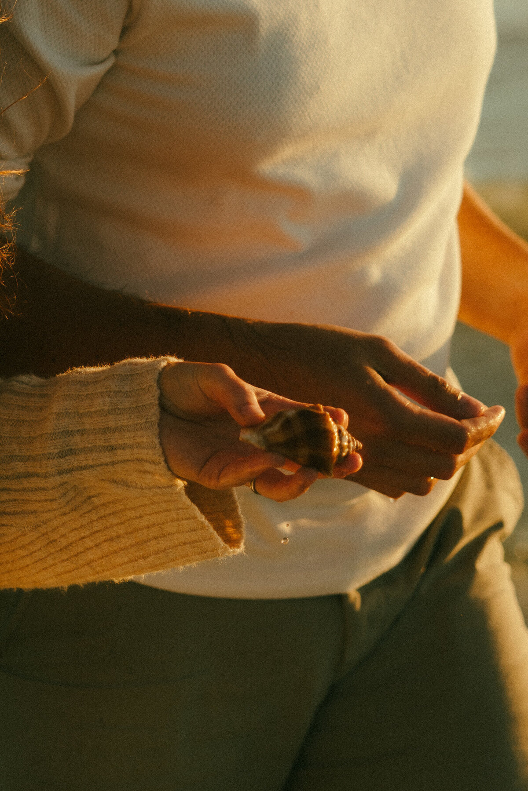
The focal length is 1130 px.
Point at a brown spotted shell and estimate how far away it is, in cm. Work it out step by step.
Pixel: (303, 438)
Endpoints: (243, 428), (360, 448)
Size in pixels = sqrt((360 - 243)^2 + (448 - 428)^2) = 119 px
Real size: about 7.5 cm
Distance = focal length * real size / size in pixels = 1130 * 7.5 / 119 = 71.2 cm
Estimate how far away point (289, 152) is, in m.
0.90
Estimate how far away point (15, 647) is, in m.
0.95
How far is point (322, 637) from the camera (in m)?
0.99
